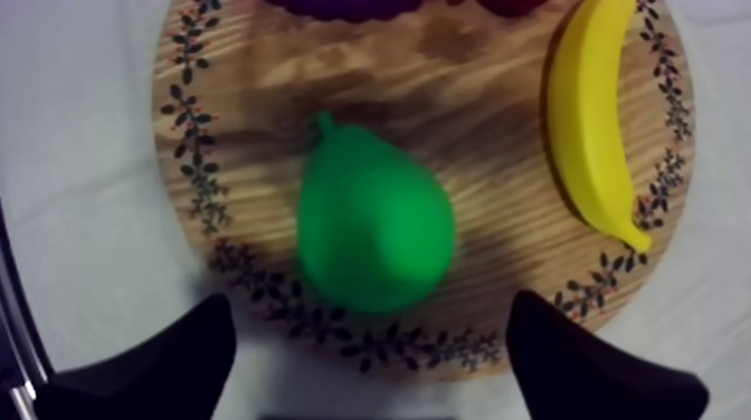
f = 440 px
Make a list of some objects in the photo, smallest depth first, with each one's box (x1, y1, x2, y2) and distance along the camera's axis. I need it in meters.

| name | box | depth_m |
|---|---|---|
| green toy pear | [297, 112, 456, 313] | 0.152 |
| yellow toy banana | [549, 0, 652, 252] | 0.179 |
| round wooden board | [153, 0, 694, 381] | 0.192 |

